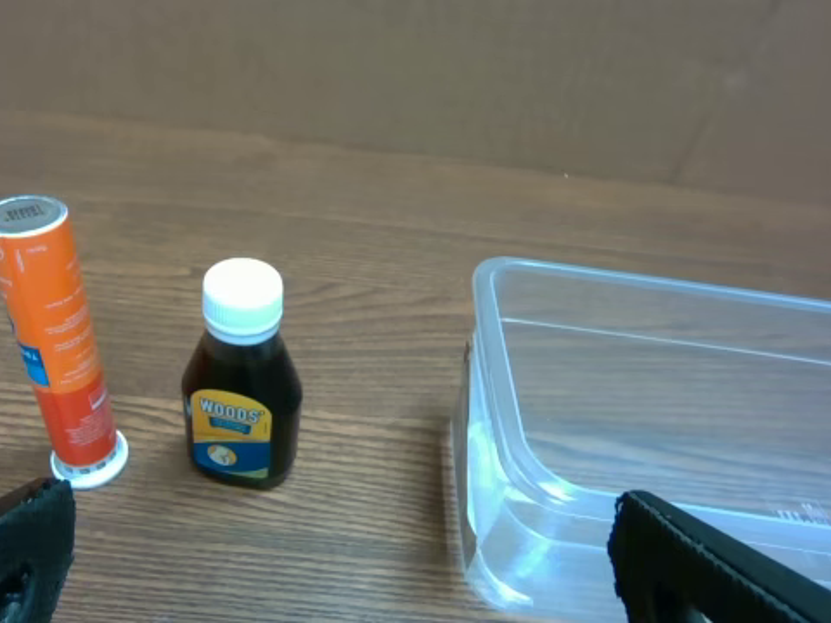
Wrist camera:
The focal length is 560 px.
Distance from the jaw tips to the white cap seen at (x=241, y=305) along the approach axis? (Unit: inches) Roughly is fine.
4 in
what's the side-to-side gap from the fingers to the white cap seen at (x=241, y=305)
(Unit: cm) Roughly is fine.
left 3 cm
